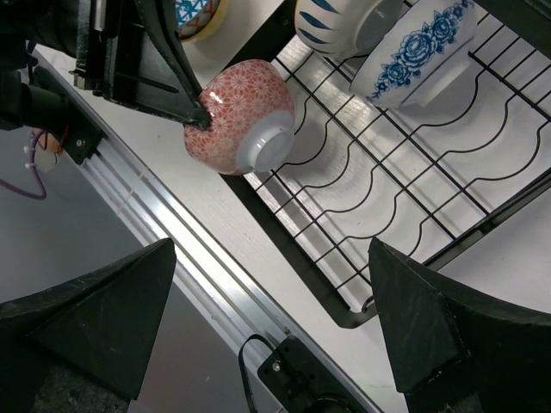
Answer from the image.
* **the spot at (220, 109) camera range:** 27 centimeters
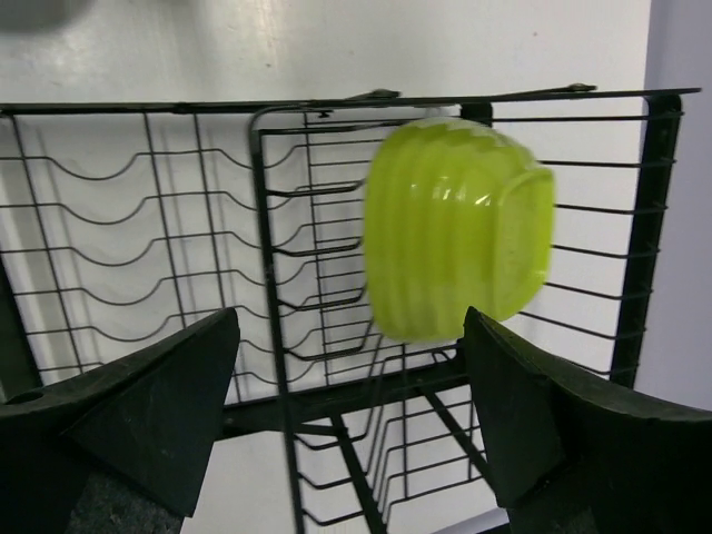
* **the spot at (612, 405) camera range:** 7 centimeters
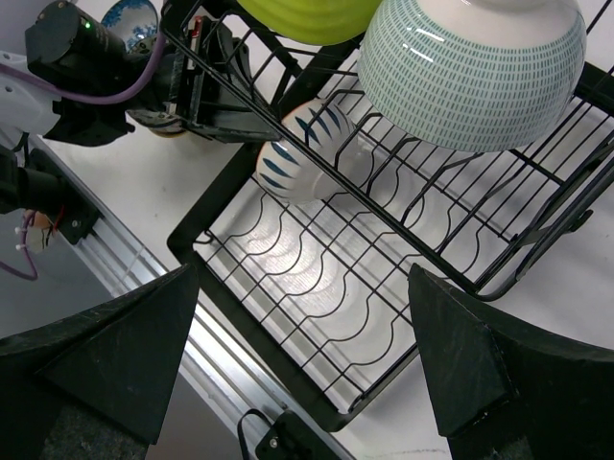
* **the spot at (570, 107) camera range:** 37 centimeters
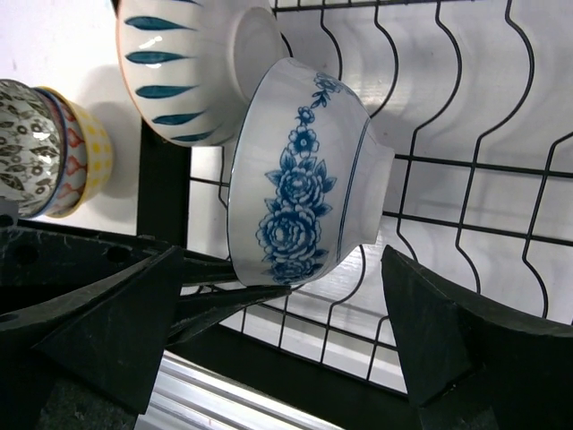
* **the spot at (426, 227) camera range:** 23 centimeters
